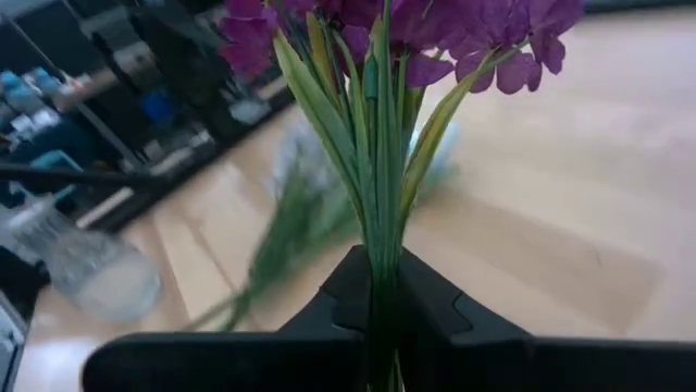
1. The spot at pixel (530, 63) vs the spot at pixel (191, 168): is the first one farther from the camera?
no
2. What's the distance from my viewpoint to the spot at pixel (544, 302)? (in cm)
I'd say 19.7 centimetres.
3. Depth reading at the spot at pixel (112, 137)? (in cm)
Its depth is about 219.3 centimetres.
